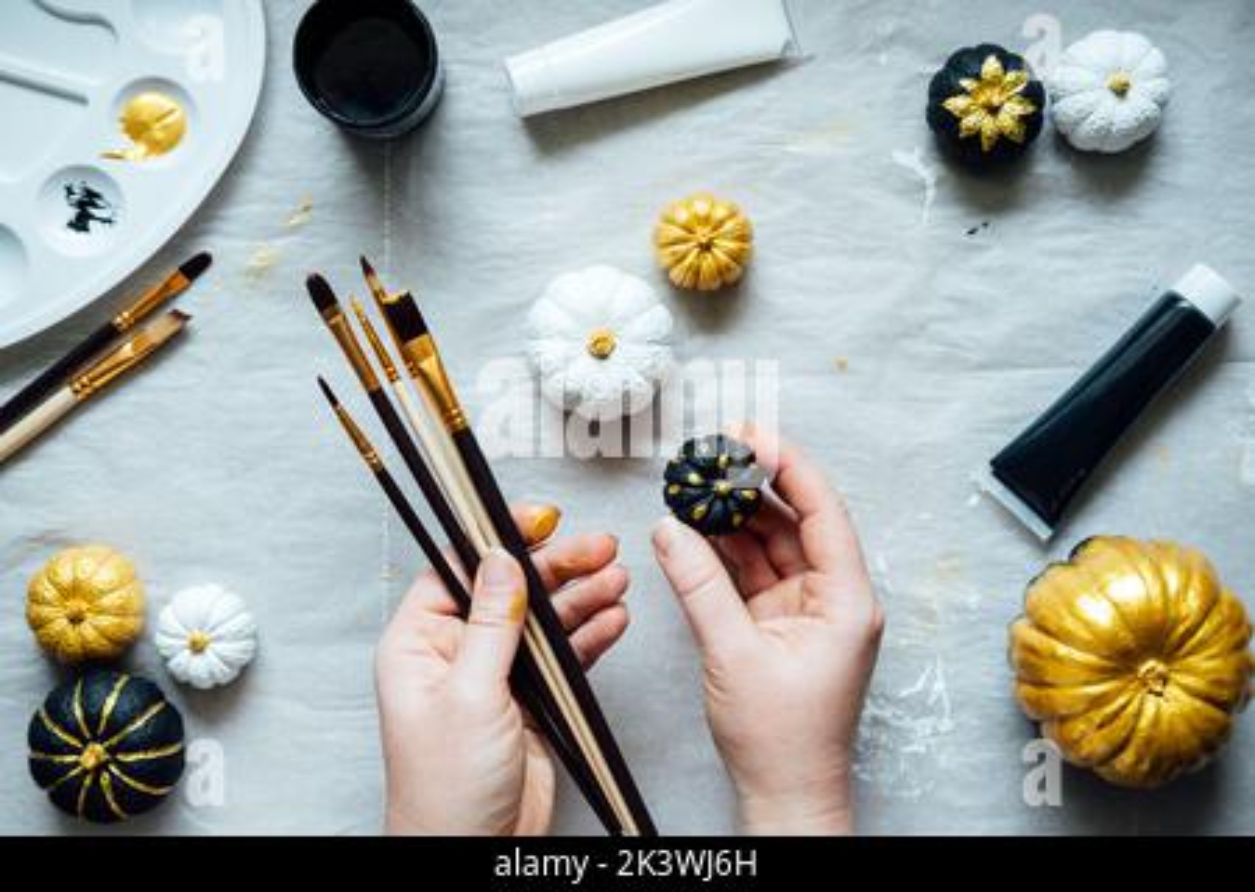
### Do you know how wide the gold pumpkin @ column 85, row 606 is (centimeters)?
5.5 centimeters.

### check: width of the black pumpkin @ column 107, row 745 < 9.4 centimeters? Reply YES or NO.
YES.

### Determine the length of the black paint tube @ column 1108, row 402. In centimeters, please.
14.6 centimeters.

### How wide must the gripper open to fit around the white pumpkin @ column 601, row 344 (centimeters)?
6.9 centimeters.

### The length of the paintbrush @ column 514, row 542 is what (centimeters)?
28.0 centimeters.

